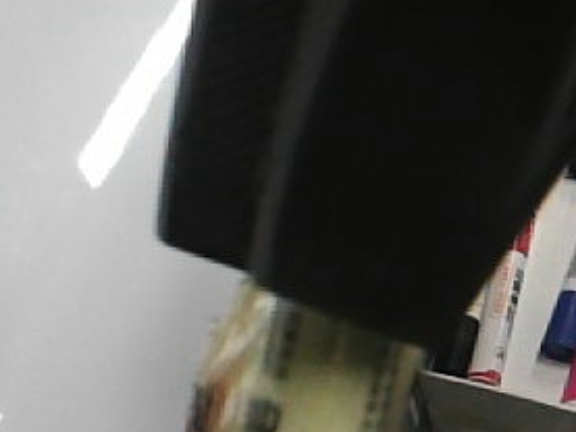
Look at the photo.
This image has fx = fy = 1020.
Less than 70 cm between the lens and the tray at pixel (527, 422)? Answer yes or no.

Yes.

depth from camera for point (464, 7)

9 cm.

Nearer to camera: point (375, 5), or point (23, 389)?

Point (375, 5).

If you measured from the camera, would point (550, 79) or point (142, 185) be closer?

Point (550, 79).

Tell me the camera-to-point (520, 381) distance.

44 cm.

